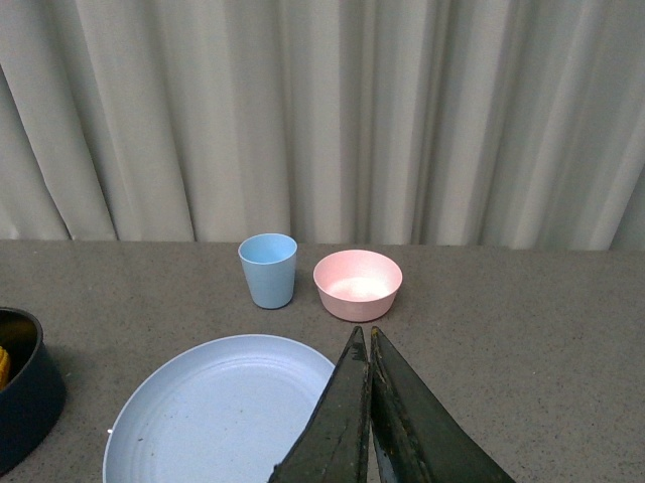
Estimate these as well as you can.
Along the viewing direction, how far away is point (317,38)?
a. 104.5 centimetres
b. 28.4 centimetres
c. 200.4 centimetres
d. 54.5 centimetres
d

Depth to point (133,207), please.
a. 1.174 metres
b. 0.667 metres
b

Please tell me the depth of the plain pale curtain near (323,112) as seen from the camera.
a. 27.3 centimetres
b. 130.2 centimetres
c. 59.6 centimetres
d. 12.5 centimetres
c

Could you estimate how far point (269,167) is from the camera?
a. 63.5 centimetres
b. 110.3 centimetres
a

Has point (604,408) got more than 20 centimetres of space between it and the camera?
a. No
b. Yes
b

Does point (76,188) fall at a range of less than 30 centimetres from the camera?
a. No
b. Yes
a

